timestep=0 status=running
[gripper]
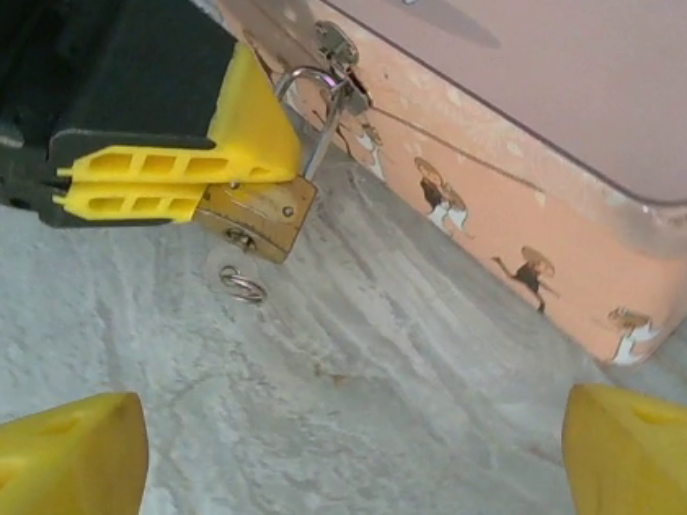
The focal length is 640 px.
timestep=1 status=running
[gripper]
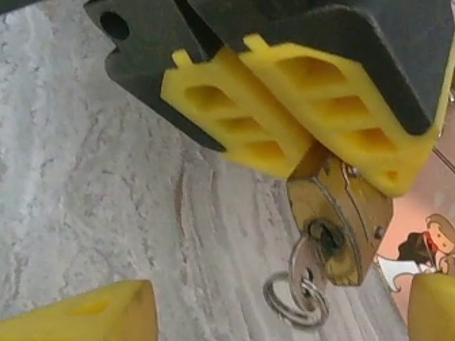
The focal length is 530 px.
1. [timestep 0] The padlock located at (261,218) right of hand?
No.
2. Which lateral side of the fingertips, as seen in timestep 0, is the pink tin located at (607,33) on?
right
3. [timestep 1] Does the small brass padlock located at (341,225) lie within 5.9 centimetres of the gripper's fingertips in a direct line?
Yes.
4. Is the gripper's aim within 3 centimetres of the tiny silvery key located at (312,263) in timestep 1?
Yes.
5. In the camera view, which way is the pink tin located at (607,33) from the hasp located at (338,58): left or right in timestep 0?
right
